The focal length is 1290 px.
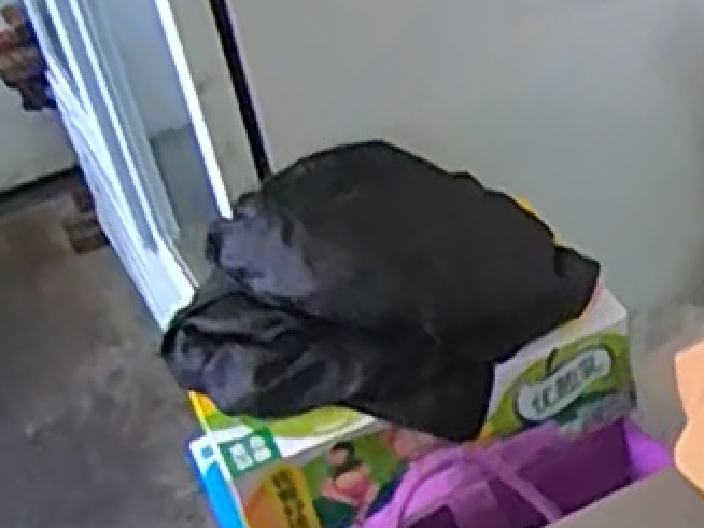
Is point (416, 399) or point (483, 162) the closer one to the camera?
point (416, 399)

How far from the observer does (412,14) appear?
1.193m

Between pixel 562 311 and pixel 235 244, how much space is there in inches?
10.32

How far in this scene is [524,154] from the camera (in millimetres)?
1335

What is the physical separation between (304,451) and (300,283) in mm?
129

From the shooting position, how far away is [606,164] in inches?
53.54

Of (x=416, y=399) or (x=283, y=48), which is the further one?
(x=283, y=48)

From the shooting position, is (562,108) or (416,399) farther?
(562,108)

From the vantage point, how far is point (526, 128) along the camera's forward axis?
4.314 ft

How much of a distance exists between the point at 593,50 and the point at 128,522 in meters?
1.045

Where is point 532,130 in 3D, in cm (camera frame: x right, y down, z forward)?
(18.4, -13.6, 131.6)

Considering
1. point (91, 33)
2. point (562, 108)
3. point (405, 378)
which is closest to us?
point (405, 378)

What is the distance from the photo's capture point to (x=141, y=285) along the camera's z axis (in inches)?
91.48

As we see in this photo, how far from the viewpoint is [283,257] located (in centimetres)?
101.3

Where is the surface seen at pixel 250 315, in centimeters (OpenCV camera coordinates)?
(-7.7, 4.1, 102.1)

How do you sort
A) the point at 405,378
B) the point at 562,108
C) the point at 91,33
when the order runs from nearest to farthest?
1. the point at 405,378
2. the point at 562,108
3. the point at 91,33

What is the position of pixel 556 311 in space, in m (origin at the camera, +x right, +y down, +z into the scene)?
(0.163, 0.037, 1.022)

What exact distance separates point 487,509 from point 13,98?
1581 mm

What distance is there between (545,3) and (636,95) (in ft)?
0.521

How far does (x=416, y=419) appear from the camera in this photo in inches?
40.22

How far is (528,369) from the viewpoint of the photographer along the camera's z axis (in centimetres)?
104.6

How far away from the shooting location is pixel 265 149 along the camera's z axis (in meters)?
1.241

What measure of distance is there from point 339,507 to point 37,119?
1.519m
